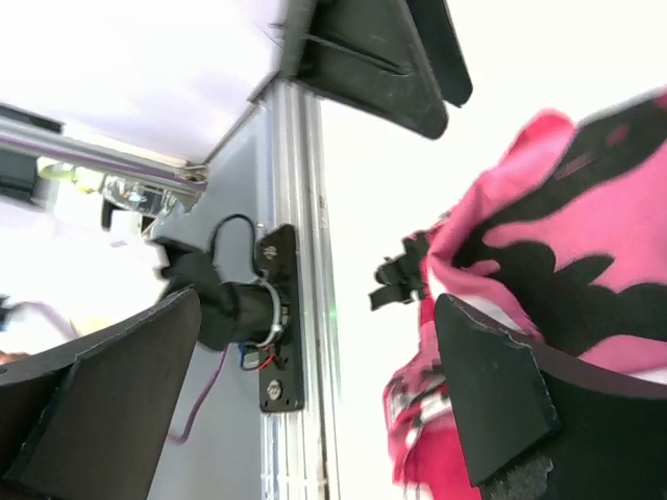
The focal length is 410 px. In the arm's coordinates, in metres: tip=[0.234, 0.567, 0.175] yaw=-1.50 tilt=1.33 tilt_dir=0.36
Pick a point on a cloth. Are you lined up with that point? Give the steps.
Cloth: pixel (552, 245)
Spot straight below the gripper: (517, 336)
Gap right in the image ≈ 0.044 m
Gap up in the image ≈ 0.037 m
Image right, in the arm's axes = (cos(yaw), sin(yaw)) = (cos(-1.50), sin(-1.50)) = (0.071, -0.997)
Image up, in the arm's axes = (-sin(yaw), cos(yaw)) = (0.997, 0.071)
Move = gap right · image right + gap up · image up = 0.044 · (0.071, -0.997) + 0.037 · (0.997, 0.071) = (0.040, -0.041) m
Target = tip + move = (0.234, 0.567) + (0.040, -0.041) = (0.274, 0.526) m
Distance to move = √(0.040² + (-0.041)²) = 0.057 m
Lined up (within 0.02 m)? 0.057 ≥ 0.02, so no
